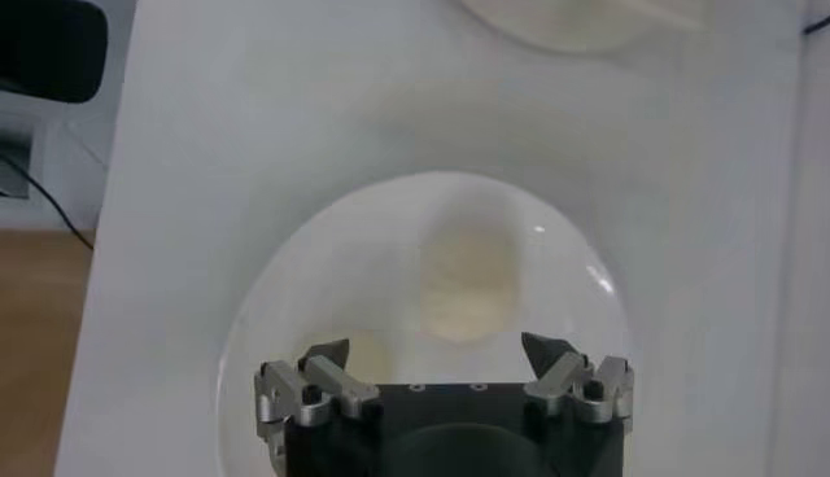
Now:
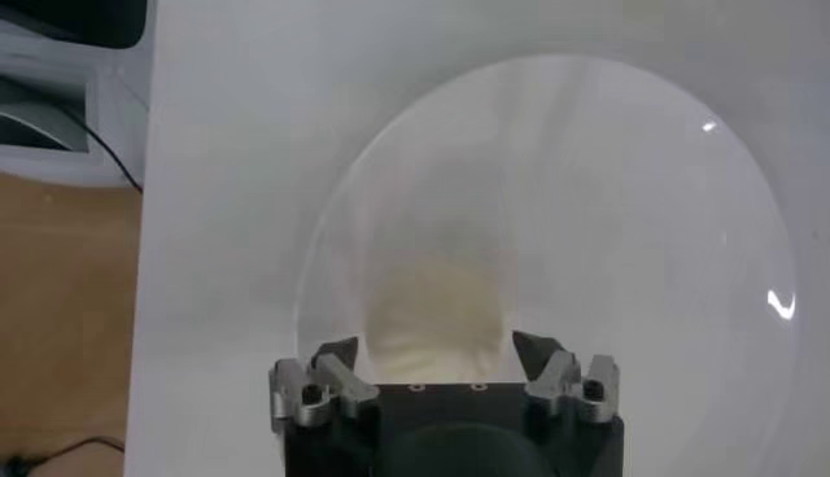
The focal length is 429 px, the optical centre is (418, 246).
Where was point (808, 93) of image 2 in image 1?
[633, 196]
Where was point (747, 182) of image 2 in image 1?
[584, 264]
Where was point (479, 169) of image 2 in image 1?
[377, 250]
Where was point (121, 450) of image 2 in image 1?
out of view
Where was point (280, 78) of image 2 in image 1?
[219, 175]
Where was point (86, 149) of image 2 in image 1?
[25, 196]
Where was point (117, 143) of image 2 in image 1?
[60, 191]
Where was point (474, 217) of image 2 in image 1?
[372, 288]
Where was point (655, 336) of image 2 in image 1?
hidden
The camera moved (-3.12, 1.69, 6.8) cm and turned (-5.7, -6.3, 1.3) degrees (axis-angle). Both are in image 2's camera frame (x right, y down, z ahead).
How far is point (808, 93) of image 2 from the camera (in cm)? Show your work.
Same point in image 1: (633, 196)
Lens distortion: small
With the camera's turn undone = (633, 196) rotated by (5.7, 6.3, -1.3) degrees = (699, 141)
Parallax in x = 699 - 808 = -109 px
Pixels from centre = 699 - 418 = 281 px
Depth = (focal length * move right - pixels from centre * move ahead) / parallax = (429 * (-3.12) - 281 * 6.8) / (-109) = (-1338.48 - 1910.8) / (-109) = -3249.28 / (-109) = 29.8 cm
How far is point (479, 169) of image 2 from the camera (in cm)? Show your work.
Same point in image 1: (377, 250)
Lens distortion: small
With the camera's turn undone = (377, 250) rotated by (5.7, 6.3, -1.3) degrees = (424, 208)
Parallax in x = 424 - 479 = -55 px
Pixels from centre = 424 - 418 = 6 px
Depth = (focal length * move right - pixels from centre * move ahead) / parallax = (429 * (-3.12) - 6 * 6.8) / (-55) = (-1338.48 - 40.8) / (-55) = -1379.28 / (-55) = 25.1 cm
